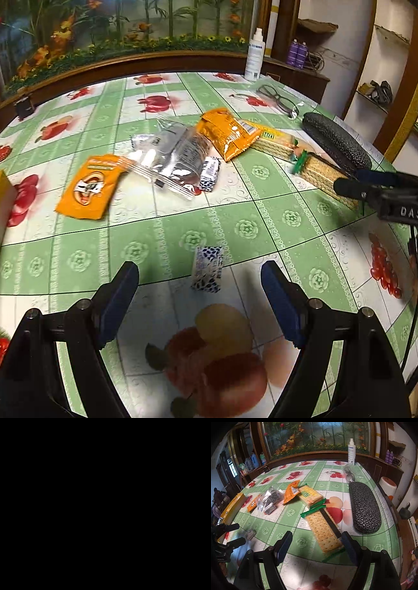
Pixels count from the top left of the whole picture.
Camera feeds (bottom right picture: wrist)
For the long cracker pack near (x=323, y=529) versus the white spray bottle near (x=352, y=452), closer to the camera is the long cracker pack.
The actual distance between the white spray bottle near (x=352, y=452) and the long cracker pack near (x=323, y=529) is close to 43.4 cm.
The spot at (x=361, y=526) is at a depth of 11.6 cm.
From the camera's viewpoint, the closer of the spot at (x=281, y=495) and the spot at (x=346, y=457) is the spot at (x=281, y=495).
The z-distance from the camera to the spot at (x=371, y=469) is 88.2 cm.
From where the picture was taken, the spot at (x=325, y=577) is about 9.6 cm away.
